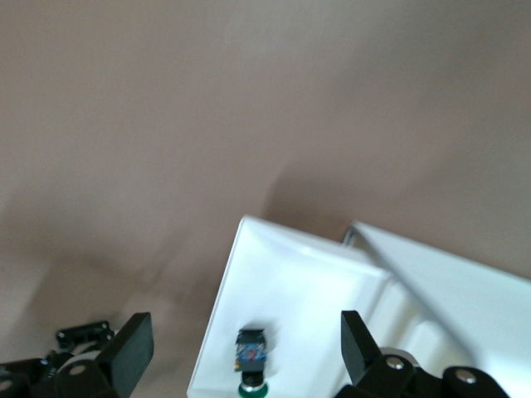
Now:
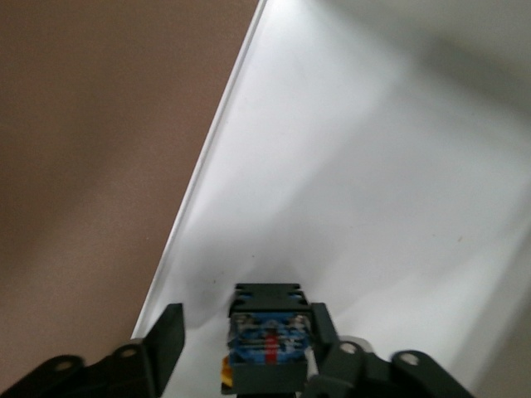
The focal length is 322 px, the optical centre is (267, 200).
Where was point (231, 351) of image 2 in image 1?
[237, 357]
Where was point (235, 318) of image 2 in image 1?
[238, 345]
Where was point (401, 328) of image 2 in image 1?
[312, 343]
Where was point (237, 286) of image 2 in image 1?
[240, 331]
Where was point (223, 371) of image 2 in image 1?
[235, 364]
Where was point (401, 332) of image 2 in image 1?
[312, 345]
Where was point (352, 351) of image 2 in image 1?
on the gripper
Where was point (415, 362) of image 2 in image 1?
on the gripper
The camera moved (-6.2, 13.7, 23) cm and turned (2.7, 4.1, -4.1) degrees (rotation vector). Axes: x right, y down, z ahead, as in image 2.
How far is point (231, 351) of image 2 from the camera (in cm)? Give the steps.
Match in image 1: (237, 357)
Lens distortion: small
Corrected for the turn = (237, 357) rotated by (-2.7, -4.1, 4.1) degrees = (200, 375)
Shift in x = 200 - 231 = -31 px
Pixels from centre = 200 - 267 = -67 px
Depth = (focal length · move right - pixels from centre · move ahead) / shift = (322 · (-6.2) - (-67) · 23) / (-31) = (-1996.4 - (-1541)) / (-31) = -455.4 / (-31) = 14.7 cm
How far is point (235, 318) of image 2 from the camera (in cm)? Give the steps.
Match in image 1: (238, 345)
Lens distortion: small
Corrected for the turn = (238, 345) rotated by (-2.7, -4.1, 4.1) degrees = (202, 362)
Shift in y = 362 - 318 = 44 px
Pixels from centre = 362 - 200 = 162 px
Depth = (focal length · move down - pixels from centre · move ahead) / shift = (322 · 13.7 - 162 · 23) / 44 = (4411.4 - 3726) / 44 = 685.4 / 44 = 15.6 cm
